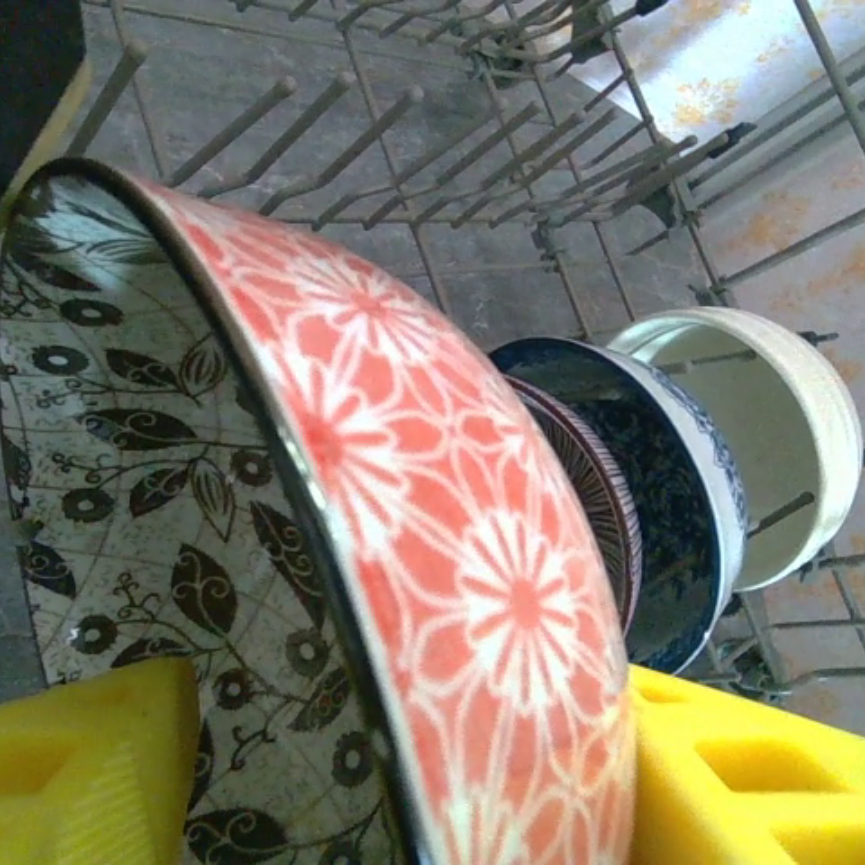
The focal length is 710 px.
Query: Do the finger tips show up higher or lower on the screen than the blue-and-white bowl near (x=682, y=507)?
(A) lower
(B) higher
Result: (A) lower
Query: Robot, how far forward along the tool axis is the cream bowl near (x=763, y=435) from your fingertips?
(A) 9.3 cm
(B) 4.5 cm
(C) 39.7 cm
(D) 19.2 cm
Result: (D) 19.2 cm
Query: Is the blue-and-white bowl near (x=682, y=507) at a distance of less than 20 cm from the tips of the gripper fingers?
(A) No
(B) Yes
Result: (B) Yes
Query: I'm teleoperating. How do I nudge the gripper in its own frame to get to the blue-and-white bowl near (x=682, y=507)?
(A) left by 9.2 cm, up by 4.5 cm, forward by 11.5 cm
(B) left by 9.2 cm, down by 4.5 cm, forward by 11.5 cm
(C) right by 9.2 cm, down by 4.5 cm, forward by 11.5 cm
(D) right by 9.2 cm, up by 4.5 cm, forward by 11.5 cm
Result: (C) right by 9.2 cm, down by 4.5 cm, forward by 11.5 cm
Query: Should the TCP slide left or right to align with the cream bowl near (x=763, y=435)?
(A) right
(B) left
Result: (A) right
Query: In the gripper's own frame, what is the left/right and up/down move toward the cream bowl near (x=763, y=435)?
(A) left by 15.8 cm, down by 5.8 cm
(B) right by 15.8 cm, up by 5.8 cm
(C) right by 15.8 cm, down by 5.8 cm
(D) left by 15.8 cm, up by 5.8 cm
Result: (C) right by 15.8 cm, down by 5.8 cm
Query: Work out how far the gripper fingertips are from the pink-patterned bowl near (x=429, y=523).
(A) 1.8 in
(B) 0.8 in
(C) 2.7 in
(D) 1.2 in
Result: (A) 1.8 in
